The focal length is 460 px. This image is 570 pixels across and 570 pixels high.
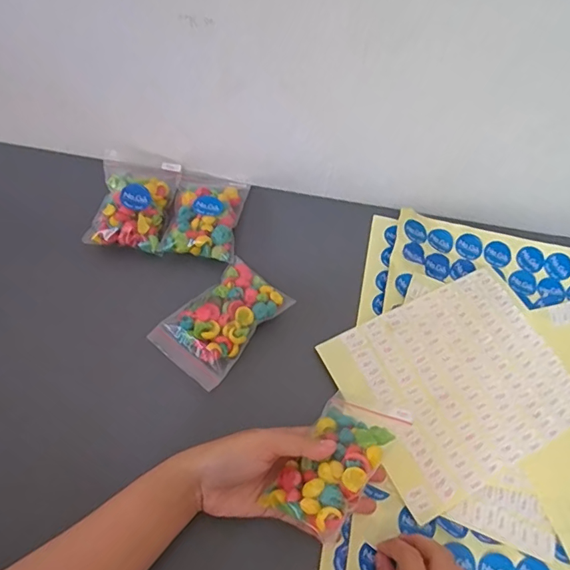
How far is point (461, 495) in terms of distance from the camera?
1.215 ft

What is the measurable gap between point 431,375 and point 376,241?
0.15m

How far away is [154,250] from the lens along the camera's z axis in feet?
1.46

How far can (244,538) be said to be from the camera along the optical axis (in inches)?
13.62

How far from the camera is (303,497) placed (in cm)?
30.9

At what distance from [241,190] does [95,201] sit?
149 millimetres

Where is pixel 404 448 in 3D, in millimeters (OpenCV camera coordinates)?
(99, 135, 384)

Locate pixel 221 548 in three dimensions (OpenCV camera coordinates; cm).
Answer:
(-4.7, 19.6, 34.1)

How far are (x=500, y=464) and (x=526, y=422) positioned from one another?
0.05 m

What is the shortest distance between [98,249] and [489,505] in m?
0.41

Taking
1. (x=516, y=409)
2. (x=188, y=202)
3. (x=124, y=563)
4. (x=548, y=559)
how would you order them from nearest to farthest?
(x=124, y=563), (x=548, y=559), (x=516, y=409), (x=188, y=202)

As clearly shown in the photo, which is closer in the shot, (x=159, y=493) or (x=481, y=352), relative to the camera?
(x=159, y=493)

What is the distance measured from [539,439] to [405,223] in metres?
0.23

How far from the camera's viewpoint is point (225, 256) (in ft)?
1.47

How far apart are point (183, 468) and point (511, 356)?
31.1 cm

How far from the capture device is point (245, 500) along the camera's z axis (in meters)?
0.33

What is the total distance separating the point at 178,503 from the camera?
318 millimetres

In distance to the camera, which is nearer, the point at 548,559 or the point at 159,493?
the point at 159,493

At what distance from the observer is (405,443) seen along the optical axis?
0.39 metres

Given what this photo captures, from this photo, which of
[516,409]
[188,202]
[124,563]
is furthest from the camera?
[188,202]

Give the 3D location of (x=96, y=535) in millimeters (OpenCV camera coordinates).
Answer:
(-124, 165, 301)

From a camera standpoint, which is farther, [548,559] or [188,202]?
[188,202]

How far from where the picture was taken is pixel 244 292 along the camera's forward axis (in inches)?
16.64
